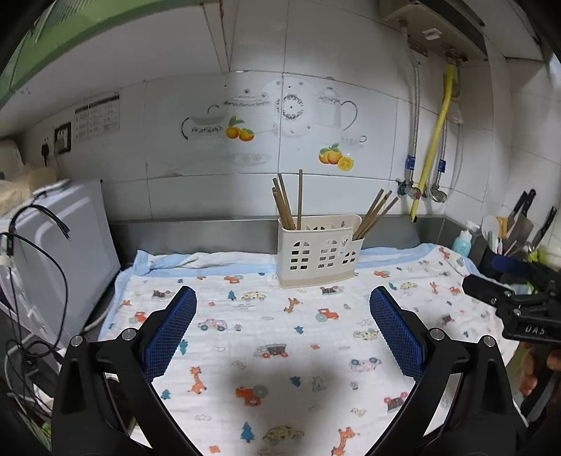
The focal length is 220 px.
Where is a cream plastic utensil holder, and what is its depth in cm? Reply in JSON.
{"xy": [320, 254], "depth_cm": 44.3}
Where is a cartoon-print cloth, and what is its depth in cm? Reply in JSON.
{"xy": [271, 369], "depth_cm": 27.8}
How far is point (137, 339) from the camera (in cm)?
6.1
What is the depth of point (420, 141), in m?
0.531
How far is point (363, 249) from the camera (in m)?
0.620
